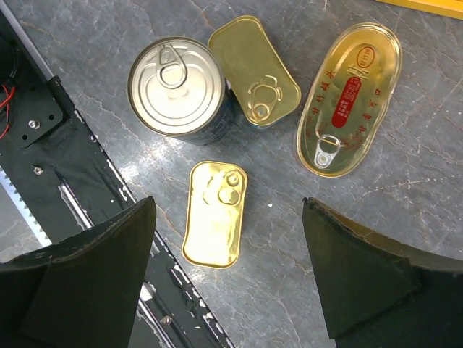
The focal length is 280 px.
1. Would shoving the oval gold tin at (344, 112) leftward bring it closer to the middle of the picture?
Yes.
2. Which way must the camera pan, left or right, for the oval gold tin at (344, 112) to leave the frame without ever passing the middle?
Left.
